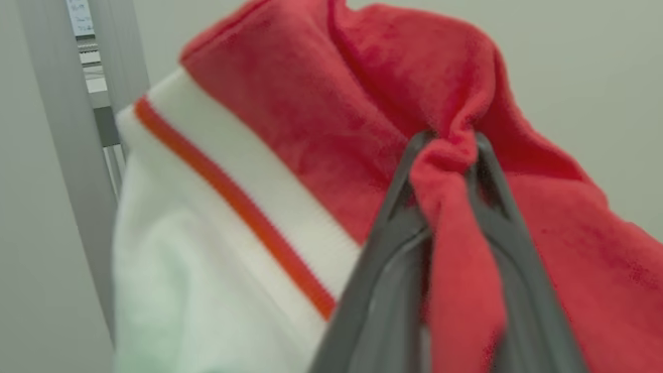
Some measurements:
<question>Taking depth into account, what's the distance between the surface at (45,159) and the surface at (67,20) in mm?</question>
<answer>124mm</answer>
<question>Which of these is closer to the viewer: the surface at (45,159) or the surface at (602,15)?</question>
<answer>the surface at (45,159)</answer>
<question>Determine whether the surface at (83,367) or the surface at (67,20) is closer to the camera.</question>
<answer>the surface at (67,20)</answer>
